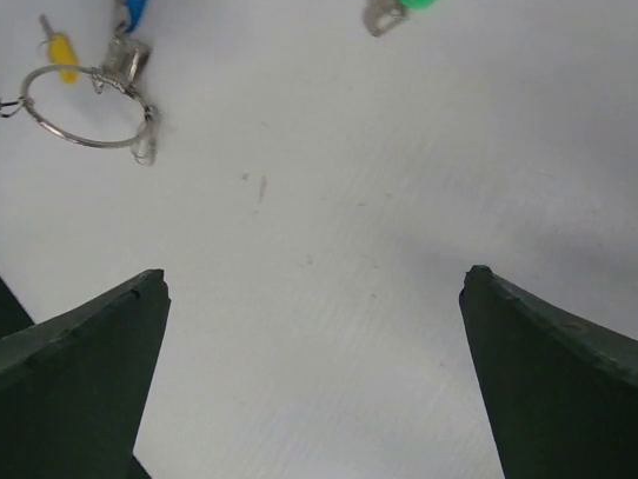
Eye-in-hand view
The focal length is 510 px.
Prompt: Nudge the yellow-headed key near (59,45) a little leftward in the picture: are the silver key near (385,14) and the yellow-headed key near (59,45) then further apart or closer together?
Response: further apart

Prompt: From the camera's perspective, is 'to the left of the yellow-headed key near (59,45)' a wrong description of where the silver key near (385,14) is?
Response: yes

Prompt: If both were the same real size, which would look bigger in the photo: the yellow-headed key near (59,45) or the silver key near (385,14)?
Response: the silver key

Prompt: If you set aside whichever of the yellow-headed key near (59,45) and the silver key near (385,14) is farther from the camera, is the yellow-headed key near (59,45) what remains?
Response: no

